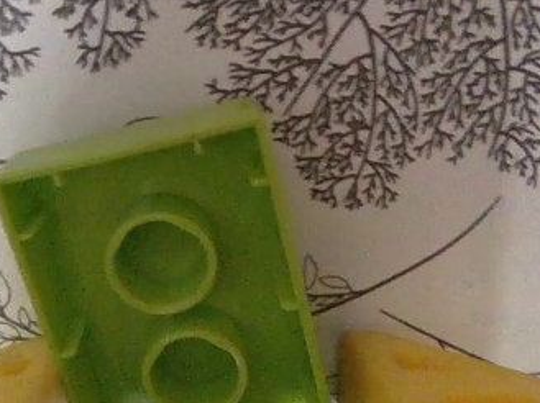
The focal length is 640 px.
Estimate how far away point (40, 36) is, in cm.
8.1
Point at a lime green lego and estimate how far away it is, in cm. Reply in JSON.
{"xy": [150, 231], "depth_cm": 8.3}
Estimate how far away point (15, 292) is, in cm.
9.1
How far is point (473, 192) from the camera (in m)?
0.086
